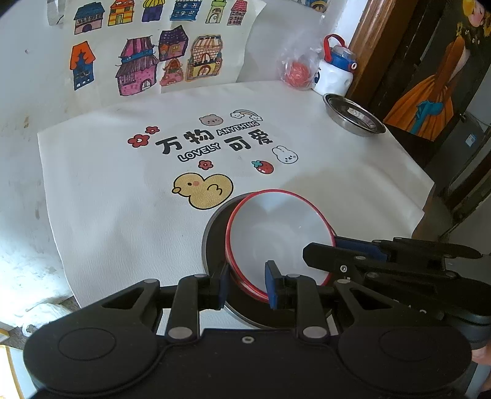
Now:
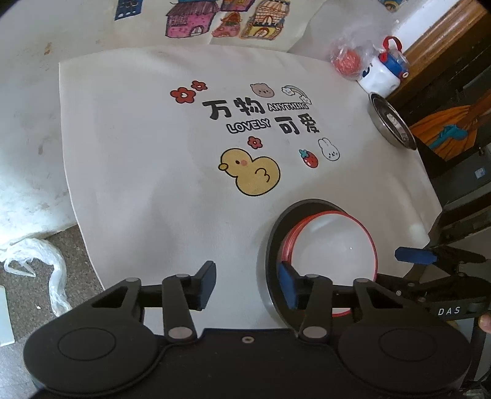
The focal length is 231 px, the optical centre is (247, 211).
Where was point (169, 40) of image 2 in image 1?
[125, 98]
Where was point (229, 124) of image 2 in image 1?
[180, 155]
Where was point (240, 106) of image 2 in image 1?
[190, 138]
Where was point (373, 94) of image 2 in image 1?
[328, 95]
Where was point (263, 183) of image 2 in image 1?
[215, 196]
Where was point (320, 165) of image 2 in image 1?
[276, 170]
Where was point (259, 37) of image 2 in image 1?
[204, 76]
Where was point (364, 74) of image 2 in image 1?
[316, 80]
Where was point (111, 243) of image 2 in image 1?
[82, 264]
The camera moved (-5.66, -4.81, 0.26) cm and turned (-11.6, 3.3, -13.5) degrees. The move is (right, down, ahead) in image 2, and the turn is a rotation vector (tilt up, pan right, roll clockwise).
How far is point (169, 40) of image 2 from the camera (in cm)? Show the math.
Match in image 1: (125, 98)
Lens distortion: too large to triangulate
Depth by eye ≈ 27.0 cm
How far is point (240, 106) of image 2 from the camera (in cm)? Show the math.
Match in image 1: (190, 138)
Lens distortion: too large to triangulate
Depth by eye ≈ 27.9 cm
